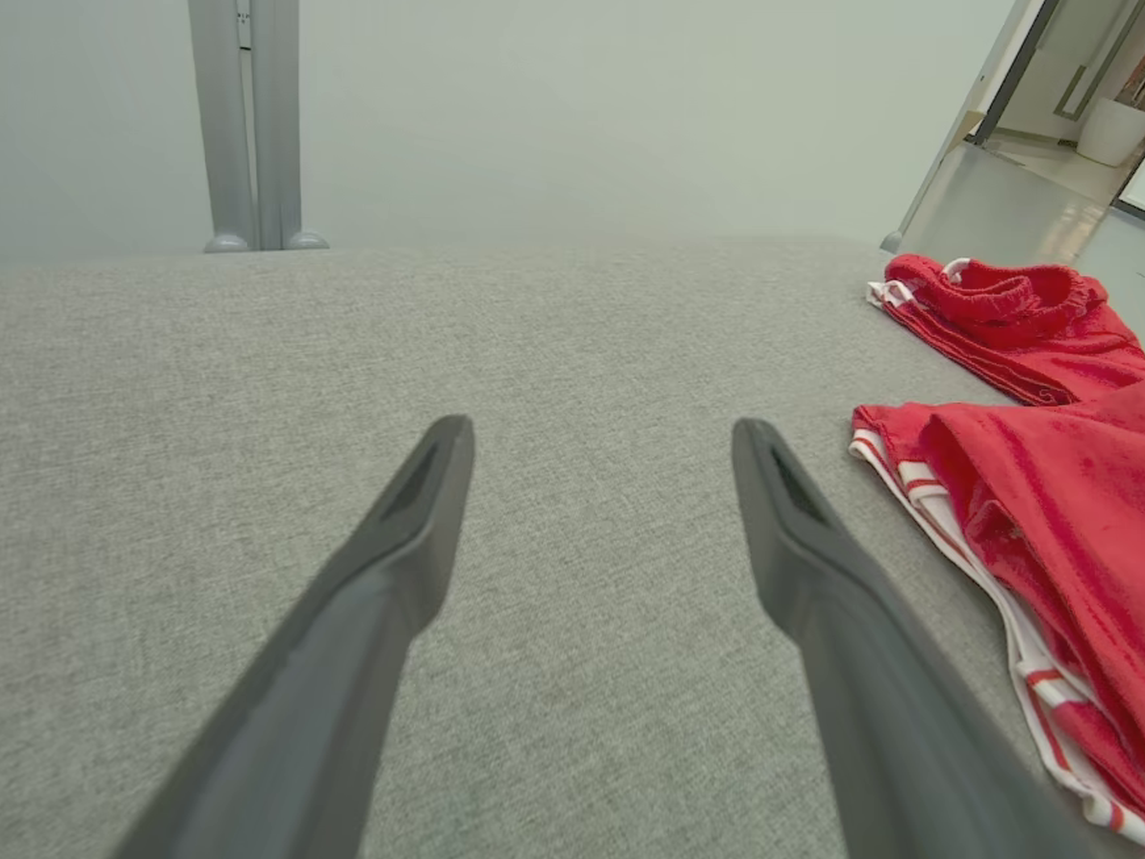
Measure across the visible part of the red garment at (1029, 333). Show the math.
Actual size ≈ 16.2 cm
Endpoints: (902, 324), (1138, 342)
Size in pixels = sqrt((1138 - 902)^2 + (342 - 324)^2) = 237 px
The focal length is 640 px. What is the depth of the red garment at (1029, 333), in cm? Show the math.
Distance = focal length * actual size / size in pixels = 640 * 16.2 / 237 = 43.7 cm
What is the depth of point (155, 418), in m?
0.209
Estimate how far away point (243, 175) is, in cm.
56.1
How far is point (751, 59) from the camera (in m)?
0.750
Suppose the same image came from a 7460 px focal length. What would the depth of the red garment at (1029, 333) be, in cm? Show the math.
Distance = focal length * actual size / size in pixels = 7460 * 16.2 / 237 = 509.9 cm
